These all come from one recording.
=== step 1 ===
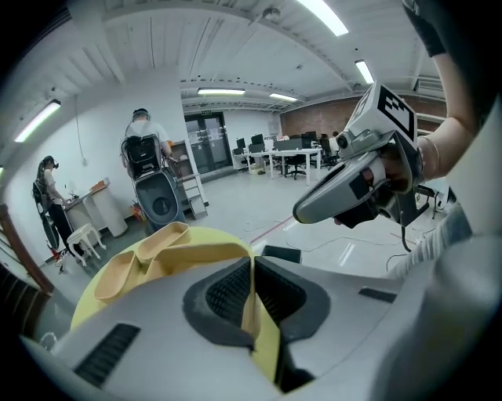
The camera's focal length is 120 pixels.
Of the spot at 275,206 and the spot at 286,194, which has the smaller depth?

spot at 275,206

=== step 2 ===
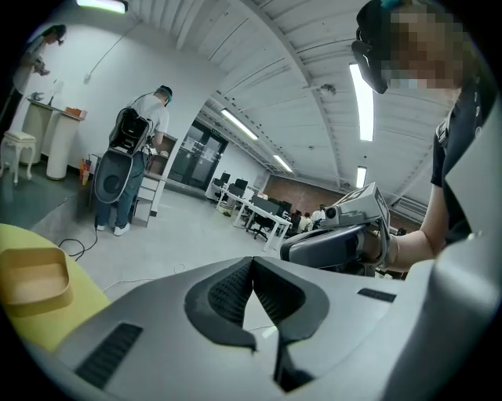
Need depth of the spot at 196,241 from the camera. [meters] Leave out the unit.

1.69

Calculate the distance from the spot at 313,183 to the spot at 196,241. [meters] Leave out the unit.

4.72

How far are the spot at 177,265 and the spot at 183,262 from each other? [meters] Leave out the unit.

0.10

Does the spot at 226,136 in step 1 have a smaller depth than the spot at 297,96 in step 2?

No

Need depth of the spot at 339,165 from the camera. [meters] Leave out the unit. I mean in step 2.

2.95

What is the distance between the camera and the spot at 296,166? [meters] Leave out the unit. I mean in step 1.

3.05

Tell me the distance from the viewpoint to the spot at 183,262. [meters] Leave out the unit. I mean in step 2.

1.13

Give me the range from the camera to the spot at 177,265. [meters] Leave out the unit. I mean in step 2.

1.03

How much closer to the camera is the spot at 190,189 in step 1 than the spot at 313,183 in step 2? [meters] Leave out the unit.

2.86

